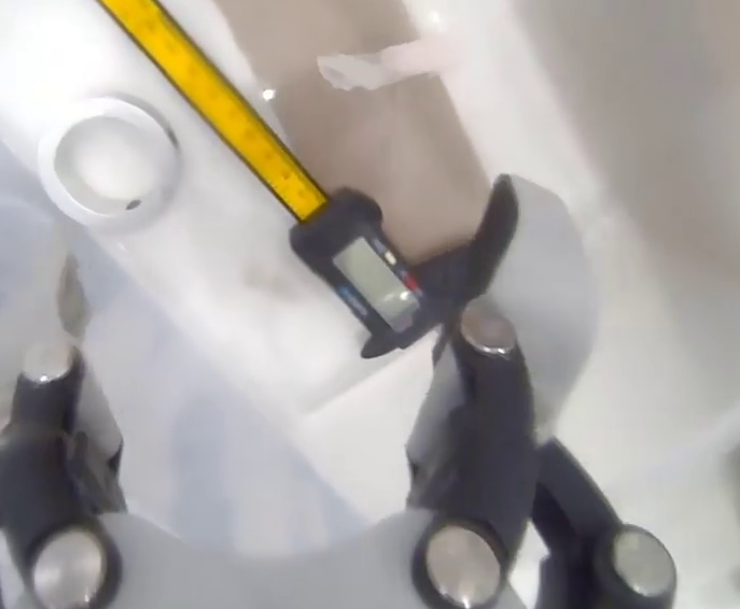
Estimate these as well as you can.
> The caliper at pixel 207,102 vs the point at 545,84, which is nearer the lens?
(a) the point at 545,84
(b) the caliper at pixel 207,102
(b) the caliper at pixel 207,102
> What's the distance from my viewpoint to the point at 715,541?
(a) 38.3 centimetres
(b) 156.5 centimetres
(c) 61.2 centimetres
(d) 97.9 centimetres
(a) 38.3 centimetres
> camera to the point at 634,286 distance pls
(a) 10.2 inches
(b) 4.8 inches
(a) 10.2 inches
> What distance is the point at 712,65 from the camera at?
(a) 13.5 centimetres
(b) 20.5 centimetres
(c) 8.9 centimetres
(a) 13.5 centimetres
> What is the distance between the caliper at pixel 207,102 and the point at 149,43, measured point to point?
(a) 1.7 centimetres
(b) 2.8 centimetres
(b) 2.8 centimetres
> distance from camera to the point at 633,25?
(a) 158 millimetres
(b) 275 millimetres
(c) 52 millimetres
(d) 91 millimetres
(a) 158 millimetres
